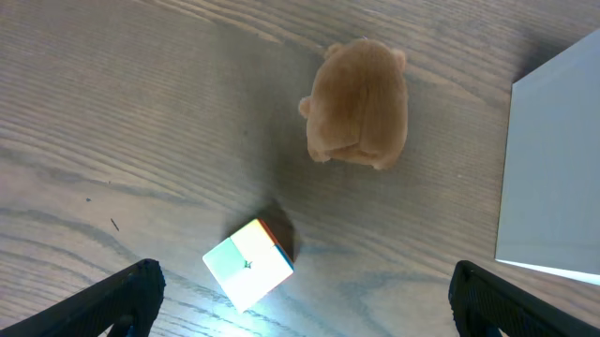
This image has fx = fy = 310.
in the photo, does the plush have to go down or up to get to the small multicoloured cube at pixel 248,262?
Down.
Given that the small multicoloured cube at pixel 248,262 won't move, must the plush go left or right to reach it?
Left.
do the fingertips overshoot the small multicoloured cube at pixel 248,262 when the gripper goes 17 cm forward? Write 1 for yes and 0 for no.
1
